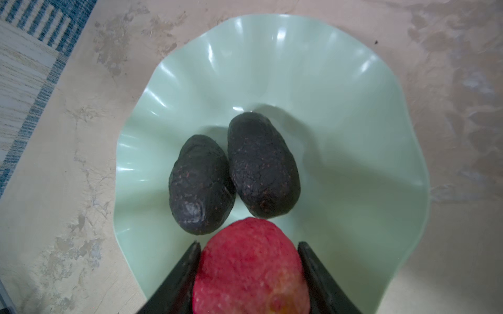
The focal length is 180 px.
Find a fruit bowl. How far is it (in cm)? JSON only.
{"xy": [282, 67], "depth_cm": 15.3}
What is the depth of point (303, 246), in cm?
8.9
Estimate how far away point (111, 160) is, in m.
0.254
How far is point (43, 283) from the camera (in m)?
0.252
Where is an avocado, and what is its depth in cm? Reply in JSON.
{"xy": [201, 186], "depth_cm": 13.3}
